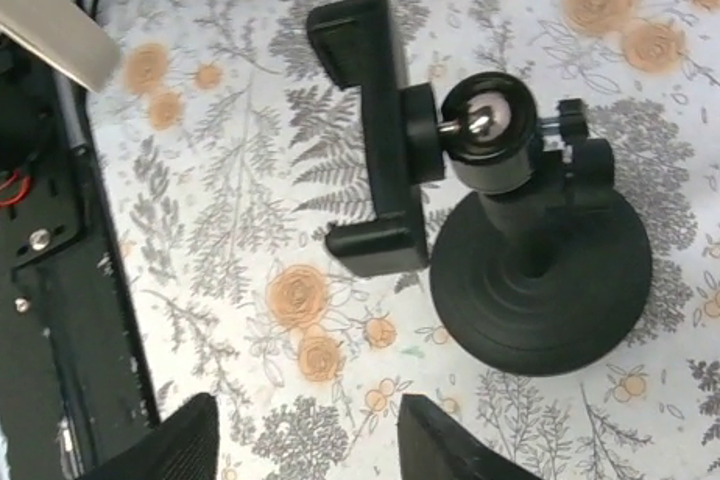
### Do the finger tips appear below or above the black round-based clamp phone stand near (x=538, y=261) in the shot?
In the shot, the finger tips are below the black round-based clamp phone stand near (x=538, y=261).

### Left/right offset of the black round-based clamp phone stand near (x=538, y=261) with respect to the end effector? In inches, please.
About 4.4 inches to the right.

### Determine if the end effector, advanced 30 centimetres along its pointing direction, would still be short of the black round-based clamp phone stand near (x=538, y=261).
No

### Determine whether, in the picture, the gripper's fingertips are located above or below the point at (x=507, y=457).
In the picture, the gripper's fingertips are above the point at (x=507, y=457).

